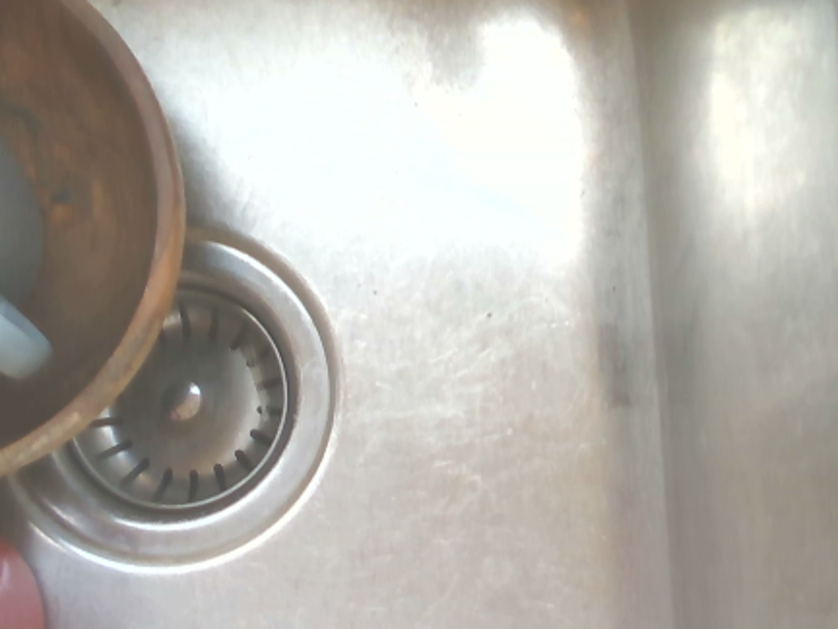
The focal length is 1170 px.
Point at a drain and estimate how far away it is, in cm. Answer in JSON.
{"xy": [191, 431], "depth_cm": 39.9}
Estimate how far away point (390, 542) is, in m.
0.395
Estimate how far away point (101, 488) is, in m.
0.395
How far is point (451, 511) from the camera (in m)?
0.397
